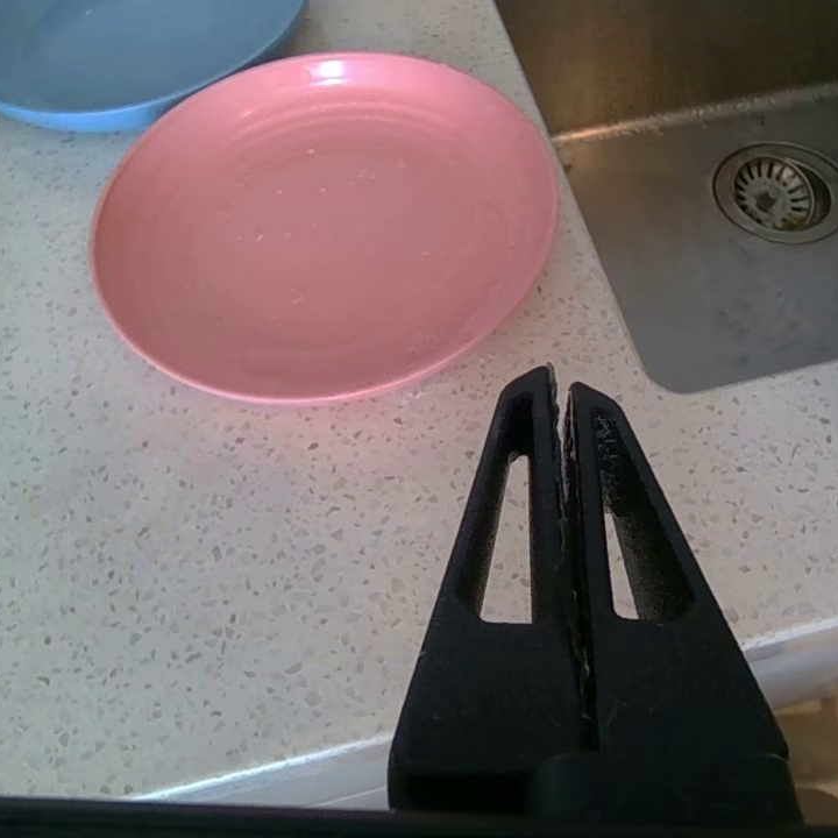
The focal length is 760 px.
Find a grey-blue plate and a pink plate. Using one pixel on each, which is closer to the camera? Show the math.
Grey-blue plate: pixel (82, 65), depth ~ 43.9 cm
Pink plate: pixel (329, 213), depth ~ 37.2 cm
Comparison: 37.2 < 43.9
Closer to the camera: pink plate
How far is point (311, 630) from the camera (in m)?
0.27
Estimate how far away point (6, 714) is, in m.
0.26
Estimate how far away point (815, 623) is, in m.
0.26
